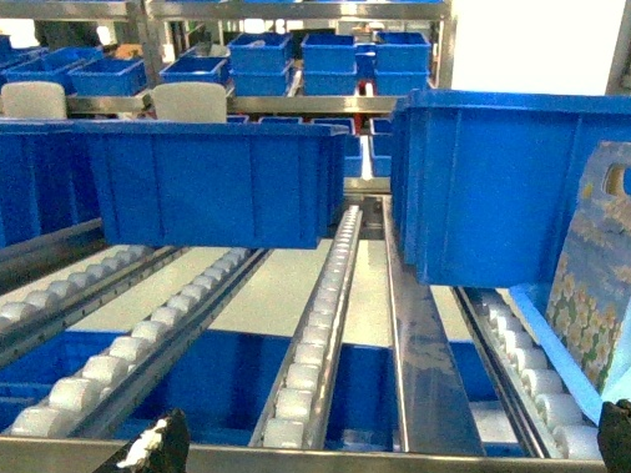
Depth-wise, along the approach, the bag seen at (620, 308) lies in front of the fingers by 18 centimetres.
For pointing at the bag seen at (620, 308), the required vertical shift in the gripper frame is down.
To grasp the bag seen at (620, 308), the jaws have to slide right.
